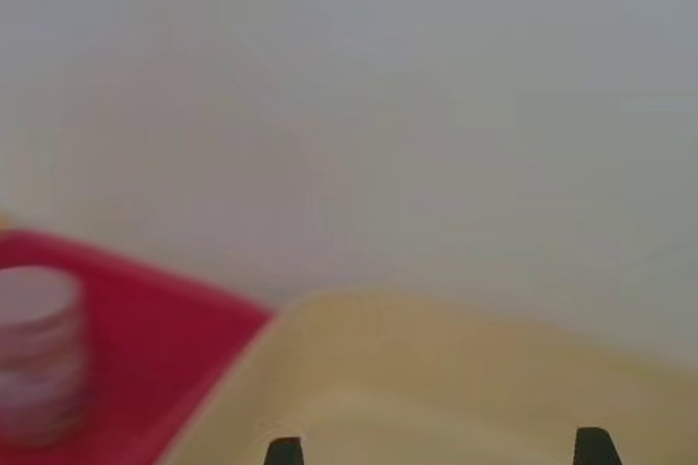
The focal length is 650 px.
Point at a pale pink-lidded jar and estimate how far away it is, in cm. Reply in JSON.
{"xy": [18, 316], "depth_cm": 28.4}
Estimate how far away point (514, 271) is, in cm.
39.0
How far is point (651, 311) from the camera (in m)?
0.384
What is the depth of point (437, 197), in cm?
37.6
